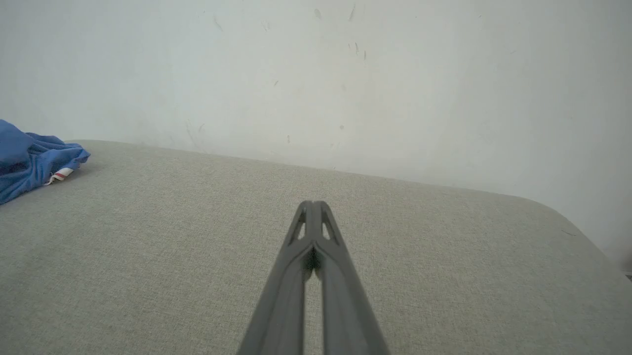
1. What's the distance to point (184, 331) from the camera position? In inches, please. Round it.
It's about 8 in away.
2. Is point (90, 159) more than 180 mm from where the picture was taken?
yes
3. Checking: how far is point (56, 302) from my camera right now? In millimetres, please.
Somewhere near 215 mm.
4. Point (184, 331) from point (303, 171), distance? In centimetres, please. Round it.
Approximately 31 cm.
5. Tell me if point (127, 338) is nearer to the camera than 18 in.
yes
